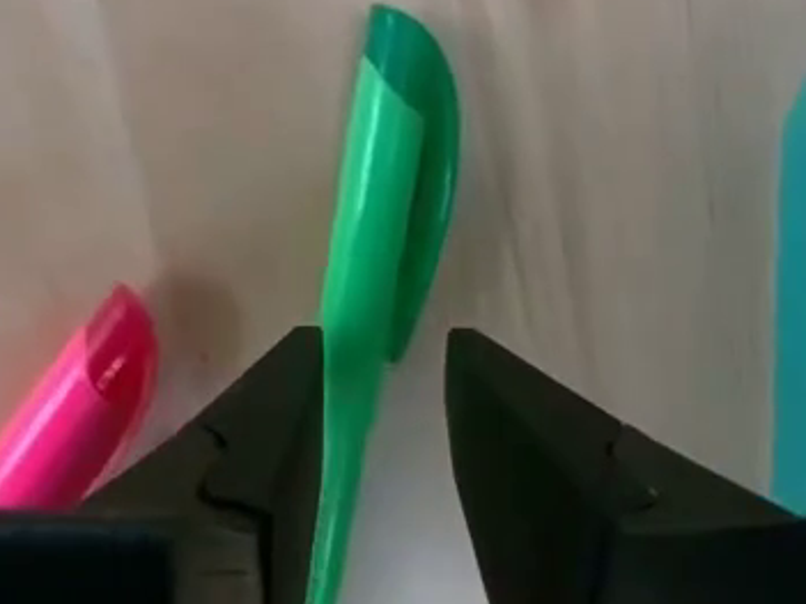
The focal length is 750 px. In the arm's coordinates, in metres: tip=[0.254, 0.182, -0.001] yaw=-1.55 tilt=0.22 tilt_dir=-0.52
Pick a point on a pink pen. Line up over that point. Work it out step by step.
Pink pen: pixel (60, 414)
Going straight down, the gripper lands at: (390, 354)
Gap right in the image: about -0.049 m
Gap up in the image: about -0.007 m
Image right, in the arm's axes = (cos(yaw), sin(yaw)) = (cos(-1.55), sin(-1.55)) = (0.021, -1.000)
Image up, in the arm's axes = (-sin(yaw), cos(yaw)) = (1.000, 0.021)
Move = gap right * image right + gap up * image up = -0.049 * (0.021, -1.000) + (-0.007) * (1.000, 0.021) = (-0.008, 0.049) m
New position = tip + move = (0.254, 0.182) + (-0.008, 0.049) = (0.246, 0.231) m
Length of the move = sqrt((-0.008)^2 + 0.049^2) = 0.050 m
Lined up before the move (within 0.02 m)? 0.050 >= 0.02, so no
